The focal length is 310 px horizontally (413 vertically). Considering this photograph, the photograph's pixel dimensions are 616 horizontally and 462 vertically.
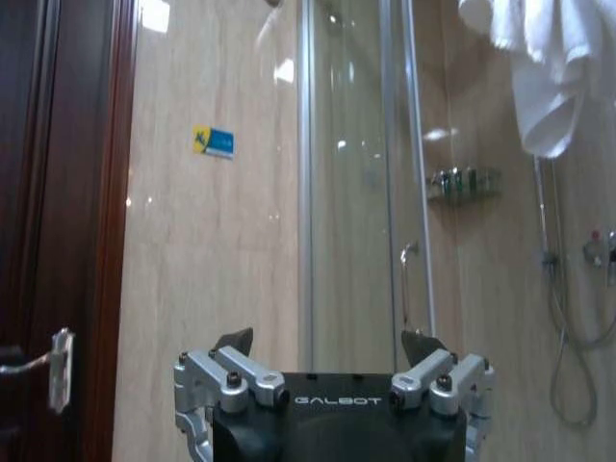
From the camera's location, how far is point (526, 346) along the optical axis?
3.768 feet

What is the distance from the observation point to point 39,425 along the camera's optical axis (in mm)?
718

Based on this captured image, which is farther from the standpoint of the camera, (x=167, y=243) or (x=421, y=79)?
(x=421, y=79)

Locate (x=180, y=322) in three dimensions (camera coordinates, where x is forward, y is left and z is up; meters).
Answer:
(0.810, 0.339, -0.178)

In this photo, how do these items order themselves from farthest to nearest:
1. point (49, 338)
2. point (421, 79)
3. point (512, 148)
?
1. point (421, 79)
2. point (512, 148)
3. point (49, 338)

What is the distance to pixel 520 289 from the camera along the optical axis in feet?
3.888

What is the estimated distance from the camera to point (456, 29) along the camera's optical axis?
4.944 feet

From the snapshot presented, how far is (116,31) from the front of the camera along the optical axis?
811 mm

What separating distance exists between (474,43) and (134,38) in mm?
1377

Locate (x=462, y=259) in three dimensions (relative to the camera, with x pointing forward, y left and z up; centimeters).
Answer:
(139.9, -68.1, -9.4)

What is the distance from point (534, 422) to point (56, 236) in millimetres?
1554

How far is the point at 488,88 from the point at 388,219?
985mm

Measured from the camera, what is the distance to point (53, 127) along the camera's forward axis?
798 mm

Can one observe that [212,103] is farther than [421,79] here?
No

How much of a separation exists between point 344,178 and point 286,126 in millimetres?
259

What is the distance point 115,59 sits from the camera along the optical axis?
2.635 feet

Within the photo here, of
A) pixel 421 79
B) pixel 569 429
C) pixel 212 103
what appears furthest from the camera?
pixel 421 79

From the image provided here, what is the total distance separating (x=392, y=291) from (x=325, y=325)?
0.979ft

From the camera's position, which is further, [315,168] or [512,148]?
[512,148]

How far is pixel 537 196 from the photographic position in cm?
115.6

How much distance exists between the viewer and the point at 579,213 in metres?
1.052

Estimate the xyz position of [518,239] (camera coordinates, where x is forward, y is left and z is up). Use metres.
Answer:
(1.207, -0.808, -0.023)

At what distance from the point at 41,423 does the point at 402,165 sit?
943mm
